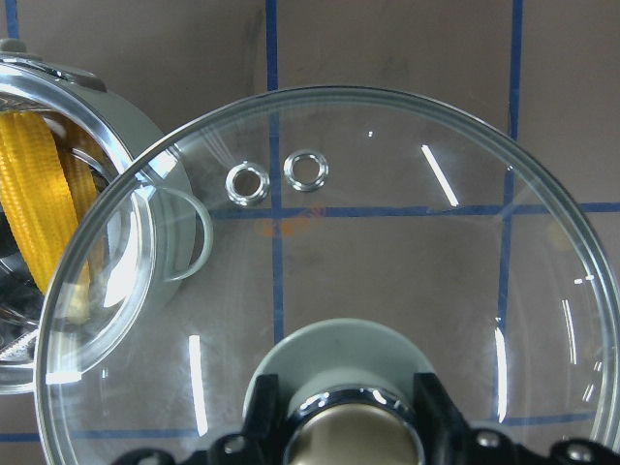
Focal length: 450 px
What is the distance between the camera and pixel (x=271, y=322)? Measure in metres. 0.414 metres
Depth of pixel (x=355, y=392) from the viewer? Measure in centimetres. 13.2 centimetres
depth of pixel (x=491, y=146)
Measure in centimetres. 19.3 centimetres
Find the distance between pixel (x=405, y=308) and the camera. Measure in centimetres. 46.5 centimetres
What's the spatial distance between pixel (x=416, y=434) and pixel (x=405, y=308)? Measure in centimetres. 34.4 centimetres
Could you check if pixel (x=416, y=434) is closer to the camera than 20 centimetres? yes
